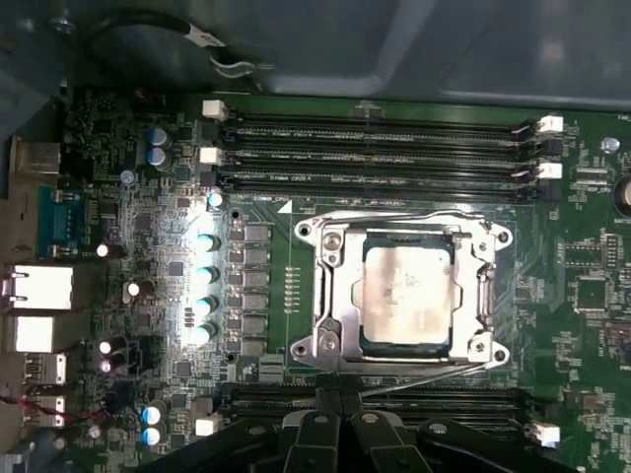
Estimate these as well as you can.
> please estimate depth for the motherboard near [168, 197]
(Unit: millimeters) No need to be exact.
183 mm
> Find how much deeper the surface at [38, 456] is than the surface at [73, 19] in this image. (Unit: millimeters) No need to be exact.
37 mm
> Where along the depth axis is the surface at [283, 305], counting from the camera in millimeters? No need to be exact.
184 mm
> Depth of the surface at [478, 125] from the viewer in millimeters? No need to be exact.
185 mm
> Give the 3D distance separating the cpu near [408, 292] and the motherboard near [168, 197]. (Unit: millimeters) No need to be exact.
120 mm
